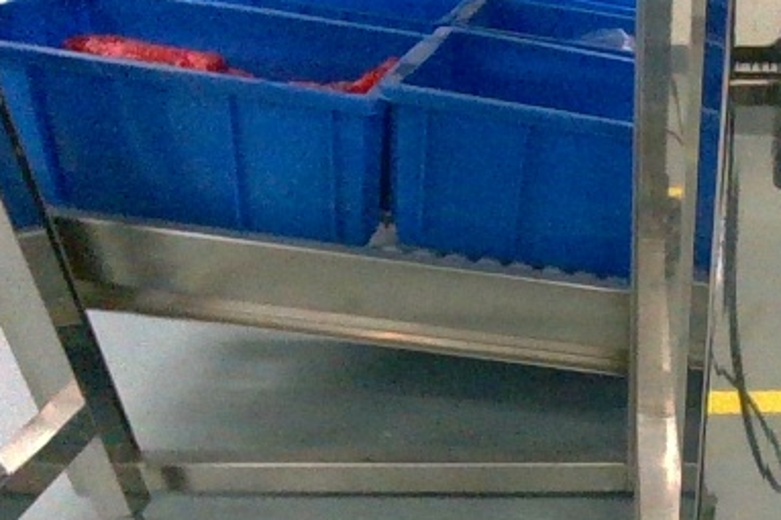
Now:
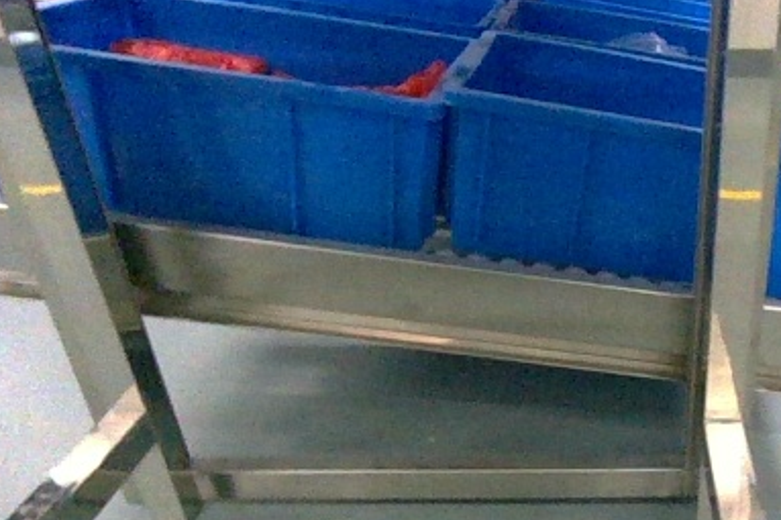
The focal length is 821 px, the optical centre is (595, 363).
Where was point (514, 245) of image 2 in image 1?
[458, 241]
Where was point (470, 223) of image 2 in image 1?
[413, 218]
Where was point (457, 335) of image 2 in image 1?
[403, 330]
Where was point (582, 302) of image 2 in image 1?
[524, 297]
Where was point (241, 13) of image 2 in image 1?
[196, 9]
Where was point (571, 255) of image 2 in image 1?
[516, 251]
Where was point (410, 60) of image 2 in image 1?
[363, 56]
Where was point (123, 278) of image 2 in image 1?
[62, 272]
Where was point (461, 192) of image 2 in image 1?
[404, 188]
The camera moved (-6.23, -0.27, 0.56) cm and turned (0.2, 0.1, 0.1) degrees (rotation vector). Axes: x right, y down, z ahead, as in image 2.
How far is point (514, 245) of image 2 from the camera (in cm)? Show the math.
Match in image 1: (458, 241)
Lens distortion: small
Without the rotation = (458, 241) rotated by (-0.2, -0.1, -0.1) degrees = (456, 244)
Shift in x = 456 - 514 = -58 px
Pixels from centre = 456 - 595 = -139 px
Depth = (focal length × move right - pixels from centre × move ahead) / shift = (821 × (-6.23) - (-139) × 0.56) / (-58) = (-5114.83 - (-77.84)) / (-58) = -5036.99 / (-58) = 86.8 cm
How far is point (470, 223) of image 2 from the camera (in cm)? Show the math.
Match in image 1: (413, 218)
Lens distortion: small
Without the rotation = (413, 218) rotated by (-0.2, -0.1, -0.1) degrees = (411, 221)
Shift in x = 411 - 470 = -59 px
Pixels from centre = 411 - 595 = -184 px
Depth = (focal length × move right - pixels from centre × move ahead) / shift = (821 × (-6.23) - (-184) × 0.56) / (-59) = (-5114.83 - (-103.04)) / (-59) = -5011.79 / (-59) = 84.9 cm
